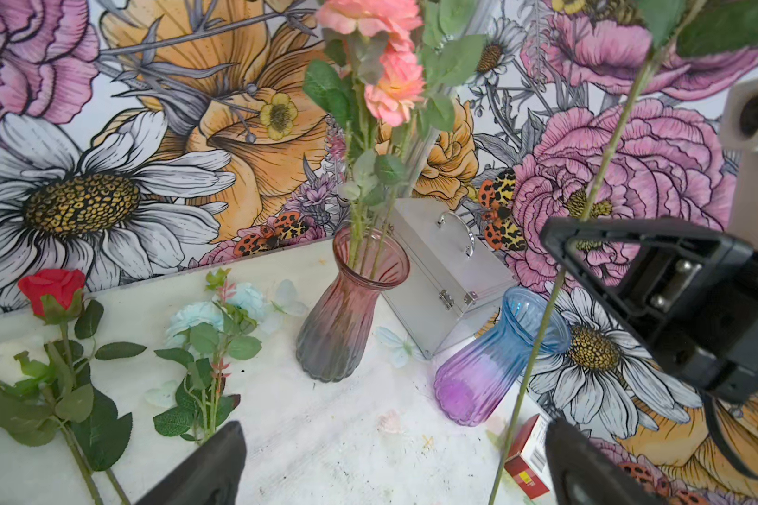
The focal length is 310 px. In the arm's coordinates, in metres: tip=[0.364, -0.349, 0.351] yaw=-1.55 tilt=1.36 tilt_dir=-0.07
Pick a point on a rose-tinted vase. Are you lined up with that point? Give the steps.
Rose-tinted vase: at (333, 336)
Spot straight below the gripper: below the image
Error right in the image ≈ 0.017 m
Error up in the image ≈ 0.220 m
Image right, in the arm's axes = (cos(yaw), sin(yaw)) = (cos(-1.55), sin(-1.55)) = (0.021, -1.000)
Image up, in the arm's axes = (-sin(yaw), cos(yaw)) = (1.000, 0.021)
Move = error right × image right + error up × image up = 0.017 × (0.021, -1.000) + 0.220 × (1.000, 0.021) = (0.220, -0.012) m
New position = tip + move = (0.364, -0.349) + (0.220, -0.012) = (0.584, -0.361) m
Length of the move = √(0.220² + (-0.012)²) = 0.220 m
Lined up (within 0.02 m)? 0.220 ≥ 0.02, so no
